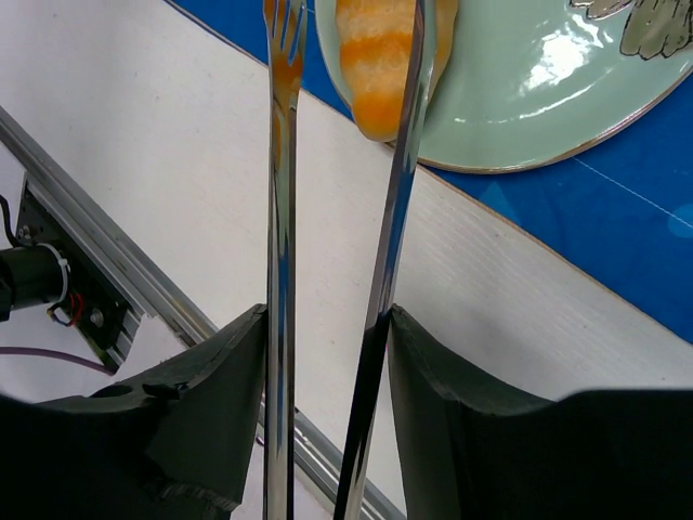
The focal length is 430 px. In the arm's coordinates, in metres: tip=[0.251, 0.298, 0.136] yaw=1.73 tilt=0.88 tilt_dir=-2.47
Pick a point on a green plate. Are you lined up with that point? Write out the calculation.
Green plate: at (541, 98)
Going straight down, the gripper lands at: (440, 268)
Error right in the image ≈ 0.051 m
Error up in the image ≈ 0.089 m
Image right, in the arm's axes = (cos(yaw), sin(yaw)) = (cos(1.73), sin(1.73)) = (-0.159, 0.987)
Image up, in the arm's axes = (-sin(yaw), cos(yaw)) = (-0.987, -0.159)
Move = error right · image right + error up · image up = 0.051 · (-0.159, 0.987) + 0.089 · (-0.987, -0.159) = (-0.096, 0.036) m
Goal = tip + move = (0.251, 0.298) + (-0.096, 0.036) = (0.155, 0.334) m
Distance to move = √((-0.096)² + 0.036²) = 0.103 m
Lined up (within 0.02 m)? 0.103 ≥ 0.02, so no
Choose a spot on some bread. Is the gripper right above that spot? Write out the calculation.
Bread: at (381, 65)
Going straight down, the gripper lands at: (440, 268)
Error right in the image ≈ -0.016 m
Error up in the image ≈ 0.103 m
Image right, in the arm's axes = (cos(yaw), sin(yaw)) = (cos(1.73), sin(1.73)) = (-0.159, 0.987)
Image up, in the arm's axes = (-sin(yaw), cos(yaw)) = (-0.987, -0.159)
Move = error right · image right + error up · image up = -0.016 · (-0.159, 0.987) + 0.103 · (-0.987, -0.159) = (-0.099, -0.032) m
Goal = tip + move = (0.251, 0.298) + (-0.099, -0.032) = (0.152, 0.266) m
Distance to move = √((-0.099)² + (-0.032)²) = 0.104 m
Lined up (within 0.02 m)? 0.104 ≥ 0.02, so no
